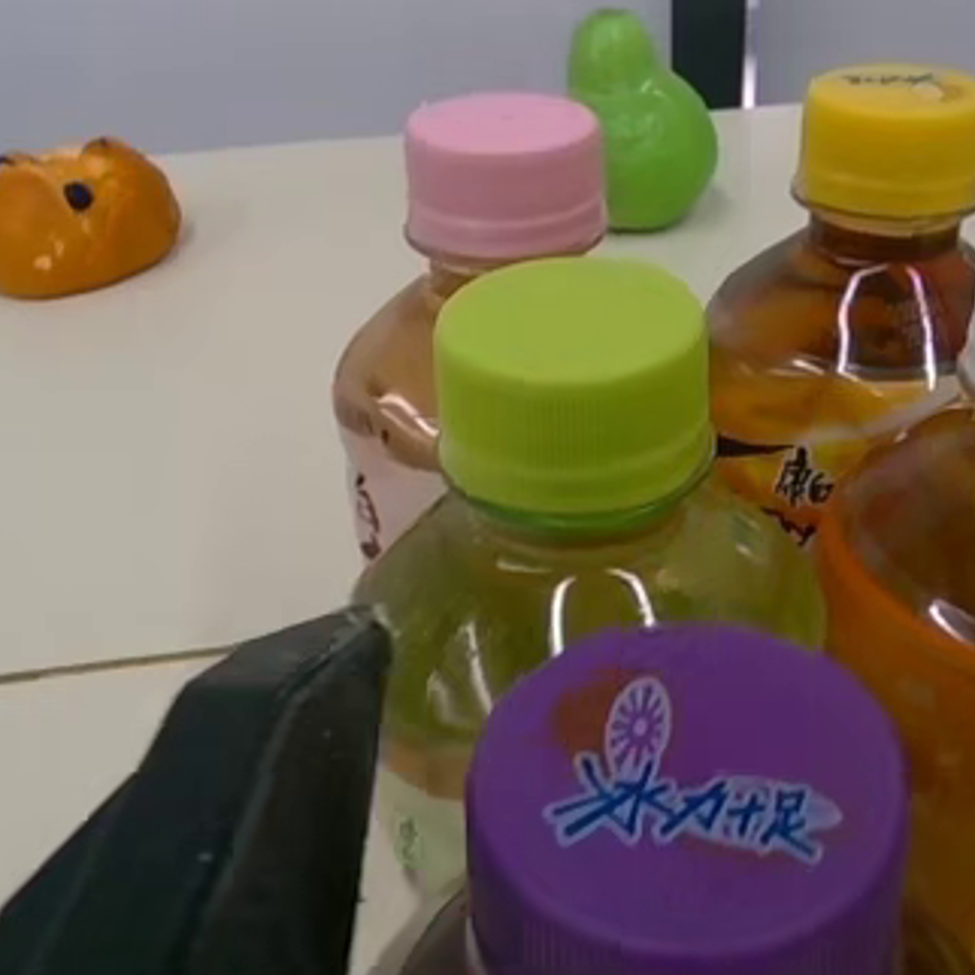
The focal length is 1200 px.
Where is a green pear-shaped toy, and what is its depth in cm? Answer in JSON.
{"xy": [658, 128], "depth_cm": 49.4}
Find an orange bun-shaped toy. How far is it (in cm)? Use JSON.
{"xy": [71, 219], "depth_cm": 46.9}
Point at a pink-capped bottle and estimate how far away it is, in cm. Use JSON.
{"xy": [504, 165], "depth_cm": 16.9}
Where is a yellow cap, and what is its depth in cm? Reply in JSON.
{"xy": [894, 134], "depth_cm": 17.8}
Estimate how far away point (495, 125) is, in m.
0.18
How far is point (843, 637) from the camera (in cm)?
15.5
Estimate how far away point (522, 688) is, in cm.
8.8
